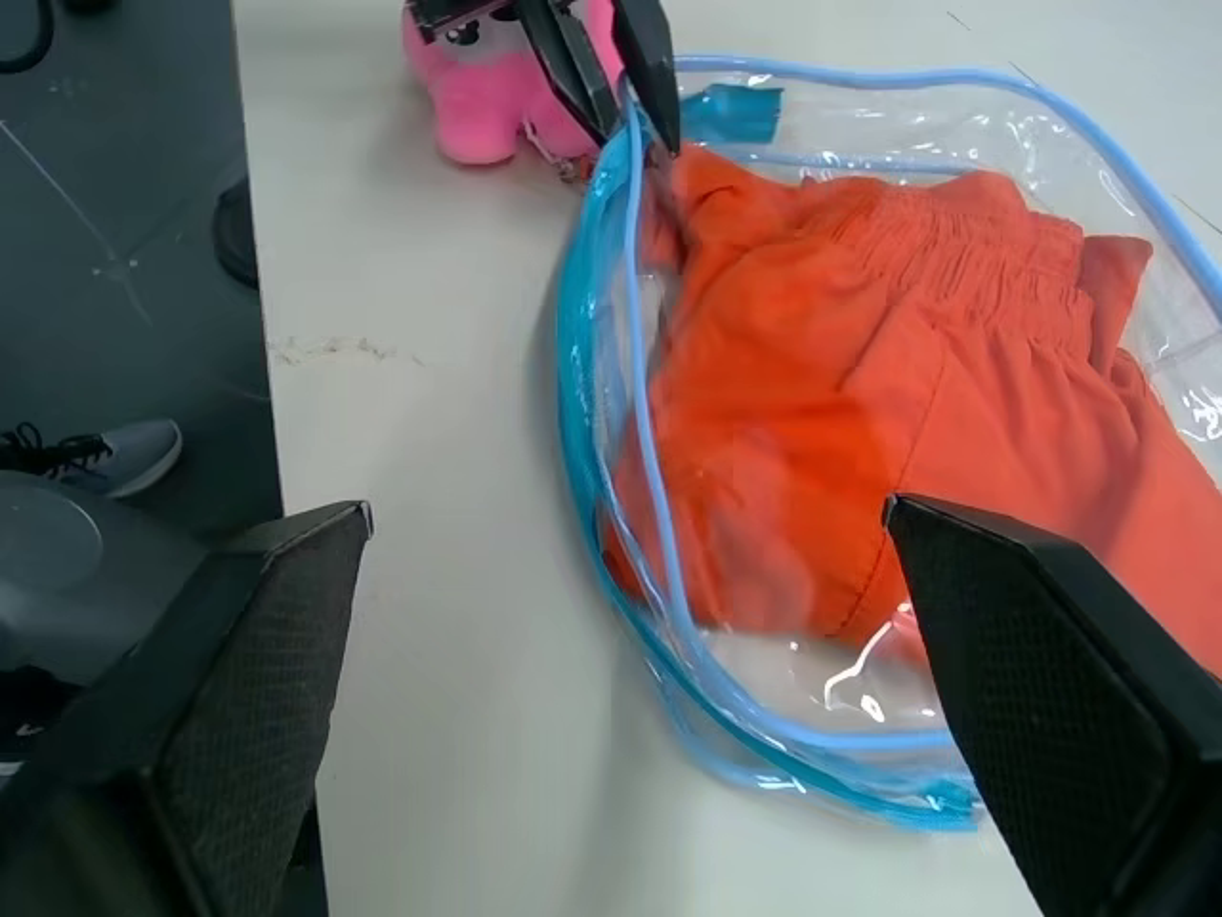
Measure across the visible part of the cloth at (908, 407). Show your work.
True size ≈ 15.9 cm
Opposite edges: (651, 386), (1174, 429)
Size in pixels = √((1174 − 651)² + (429 − 386)²) = 525 px
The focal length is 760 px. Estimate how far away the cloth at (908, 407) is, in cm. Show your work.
Depth = focal length × true size / size in pixels = 760 × 15.9 / 525 = 23.0 cm
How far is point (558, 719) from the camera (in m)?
0.190
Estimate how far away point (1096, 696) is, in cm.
6.3
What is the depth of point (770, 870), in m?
0.170
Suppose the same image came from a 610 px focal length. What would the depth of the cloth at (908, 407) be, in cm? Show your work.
Depth = focal length × true size / size in pixels = 610 × 15.9 / 525 = 18.5 cm
